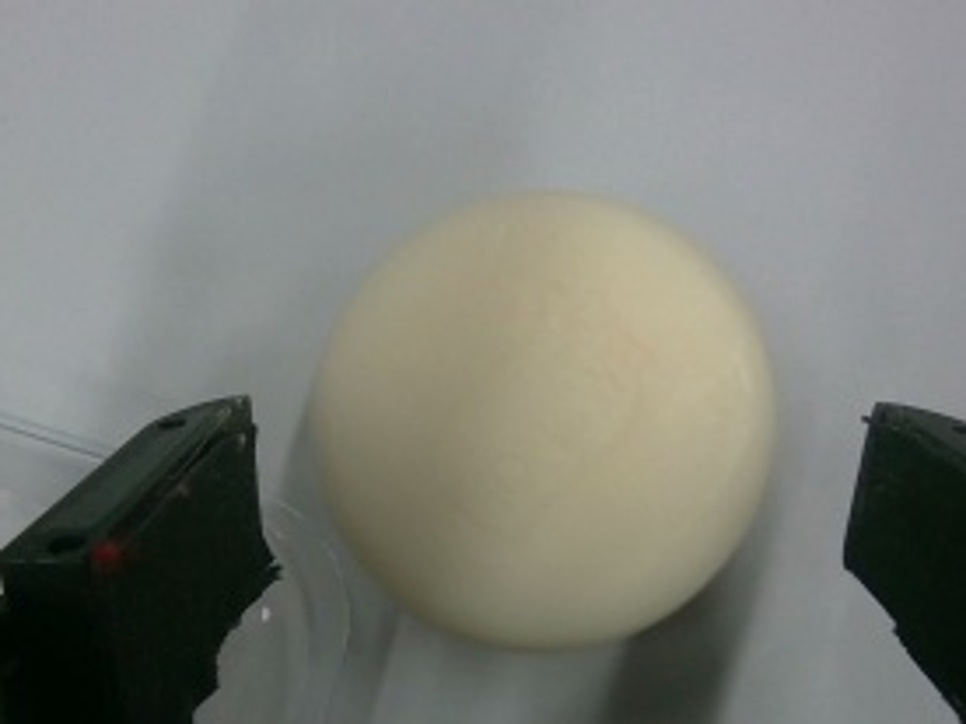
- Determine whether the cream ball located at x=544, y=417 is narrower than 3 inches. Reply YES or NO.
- YES.
